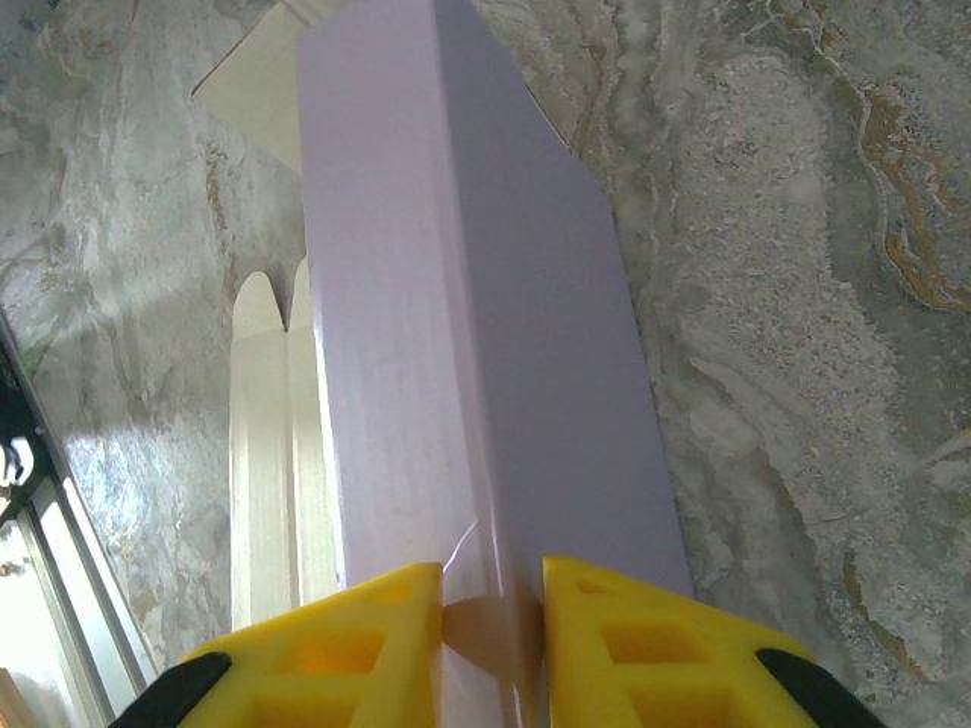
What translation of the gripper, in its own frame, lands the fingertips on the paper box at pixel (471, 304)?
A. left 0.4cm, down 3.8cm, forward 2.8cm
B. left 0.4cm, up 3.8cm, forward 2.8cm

B

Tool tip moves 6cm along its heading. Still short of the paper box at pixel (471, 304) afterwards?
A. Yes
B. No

B

